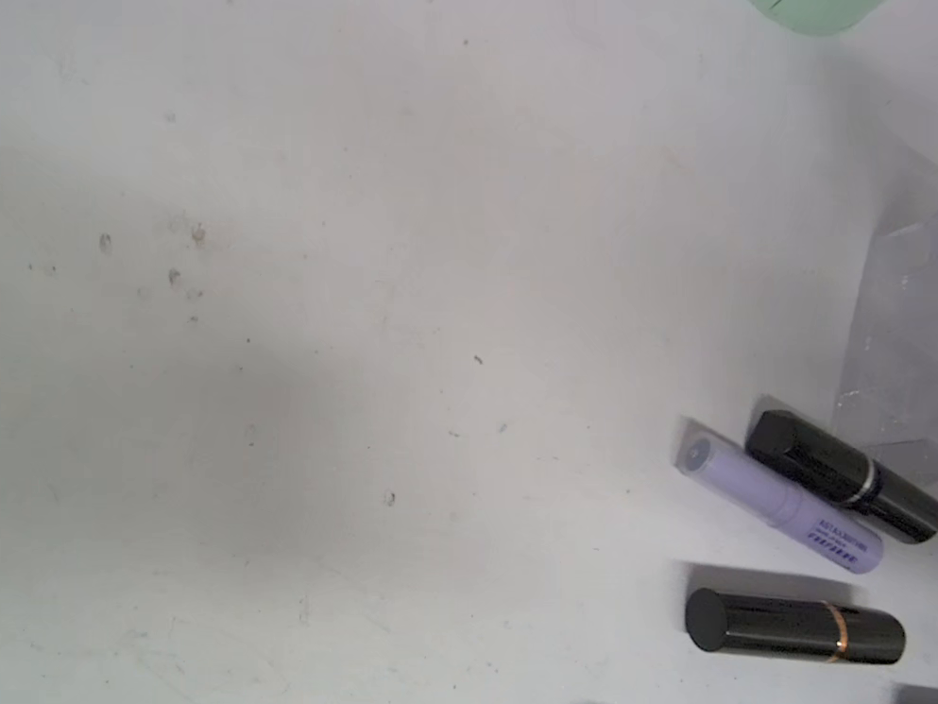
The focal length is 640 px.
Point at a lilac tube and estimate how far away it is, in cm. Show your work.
Location: (781, 502)
Edge pixels: (684, 444), (878, 563)
Apparent span = sqrt((878 - 684)^2 + (563 - 444)^2) = 228 px
Actual span: about 8.3 cm
Depth = focal length * actual span / apparent span = 640 * 8.3 / 228 = 23.3 cm
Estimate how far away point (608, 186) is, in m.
0.246
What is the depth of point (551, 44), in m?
0.248
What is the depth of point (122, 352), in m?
0.189
